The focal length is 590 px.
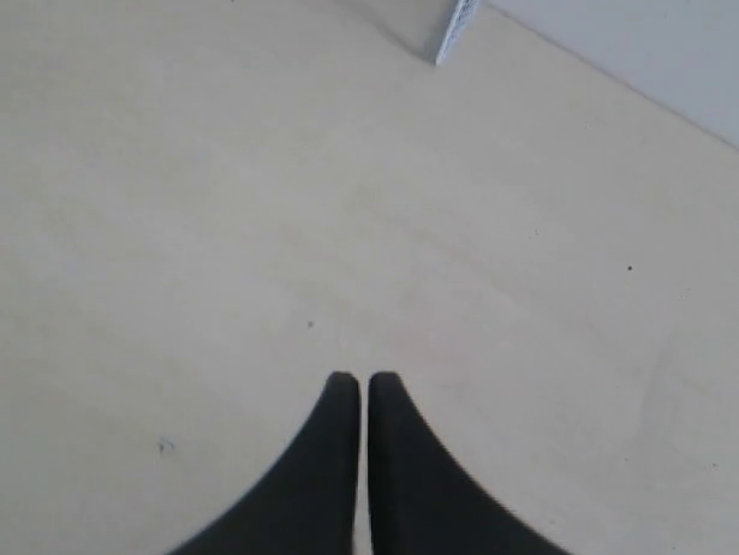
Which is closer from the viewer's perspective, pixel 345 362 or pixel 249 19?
pixel 345 362

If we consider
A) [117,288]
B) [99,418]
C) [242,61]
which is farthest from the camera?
[242,61]

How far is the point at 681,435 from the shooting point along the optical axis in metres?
0.460

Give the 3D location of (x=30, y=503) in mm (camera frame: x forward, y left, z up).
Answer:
(388, 216, -144)

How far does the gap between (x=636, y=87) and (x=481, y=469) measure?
0.379 meters

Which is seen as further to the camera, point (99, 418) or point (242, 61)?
point (242, 61)

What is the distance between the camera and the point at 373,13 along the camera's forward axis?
547mm

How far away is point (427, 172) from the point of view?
0.503 meters

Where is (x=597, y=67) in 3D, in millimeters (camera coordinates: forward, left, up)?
(558, -217, 199)

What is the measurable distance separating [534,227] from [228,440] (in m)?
0.295

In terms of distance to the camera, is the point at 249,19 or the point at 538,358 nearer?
the point at 538,358

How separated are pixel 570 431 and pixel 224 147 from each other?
0.351 meters

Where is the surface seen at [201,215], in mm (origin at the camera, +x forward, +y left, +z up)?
(463, 131, 48)

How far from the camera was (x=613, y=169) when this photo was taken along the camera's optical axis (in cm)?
53.0

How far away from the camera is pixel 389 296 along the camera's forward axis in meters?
0.464

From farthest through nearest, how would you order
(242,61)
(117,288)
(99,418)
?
(242,61) → (117,288) → (99,418)

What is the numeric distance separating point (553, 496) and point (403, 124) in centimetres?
31.9

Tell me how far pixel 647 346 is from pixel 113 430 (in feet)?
1.327

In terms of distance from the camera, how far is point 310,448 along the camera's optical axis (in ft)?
0.285

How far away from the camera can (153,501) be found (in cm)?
39.8

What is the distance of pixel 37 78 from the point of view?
47.9 cm

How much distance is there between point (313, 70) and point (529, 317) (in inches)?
11.12

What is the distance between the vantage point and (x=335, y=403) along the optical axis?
4.00 inches
